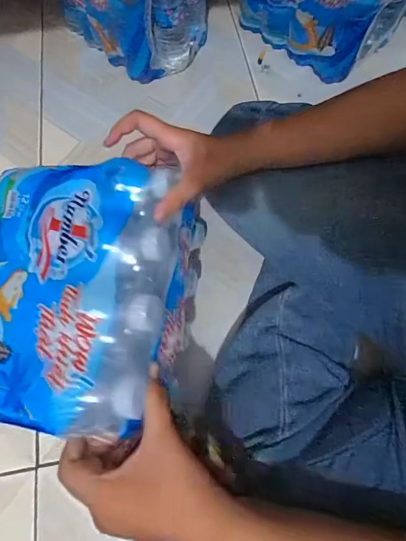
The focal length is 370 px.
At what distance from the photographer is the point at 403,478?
383 millimetres

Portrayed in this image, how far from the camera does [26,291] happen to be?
0.34 meters

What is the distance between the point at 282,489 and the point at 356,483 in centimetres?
6.6

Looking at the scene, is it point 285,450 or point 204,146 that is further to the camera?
point 285,450

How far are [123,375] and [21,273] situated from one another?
139 millimetres

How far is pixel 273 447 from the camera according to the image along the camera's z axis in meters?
0.40

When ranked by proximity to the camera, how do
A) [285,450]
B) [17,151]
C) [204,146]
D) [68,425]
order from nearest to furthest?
[68,425]
[204,146]
[285,450]
[17,151]

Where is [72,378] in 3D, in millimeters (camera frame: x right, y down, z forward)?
(-100, 78, 302)

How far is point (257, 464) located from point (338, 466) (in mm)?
74

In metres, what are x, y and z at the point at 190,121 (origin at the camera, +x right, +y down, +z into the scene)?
(-0.024, -0.284, 0.652)

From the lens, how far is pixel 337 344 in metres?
0.45

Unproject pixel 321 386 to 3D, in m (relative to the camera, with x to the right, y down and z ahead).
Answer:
(0.126, 0.117, 0.437)

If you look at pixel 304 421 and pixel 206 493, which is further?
pixel 304 421

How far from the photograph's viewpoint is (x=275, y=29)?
24.66 inches

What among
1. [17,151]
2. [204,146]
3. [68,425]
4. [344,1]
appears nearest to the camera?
[68,425]

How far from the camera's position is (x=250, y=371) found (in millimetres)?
454

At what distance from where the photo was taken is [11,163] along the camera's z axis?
596 mm

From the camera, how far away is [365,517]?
366mm

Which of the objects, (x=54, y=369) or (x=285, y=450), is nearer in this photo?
(x=54, y=369)

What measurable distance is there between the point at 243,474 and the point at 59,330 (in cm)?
20.8

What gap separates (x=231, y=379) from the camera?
45.8cm

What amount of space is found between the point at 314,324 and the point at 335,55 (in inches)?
18.21

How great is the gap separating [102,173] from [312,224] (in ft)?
0.76
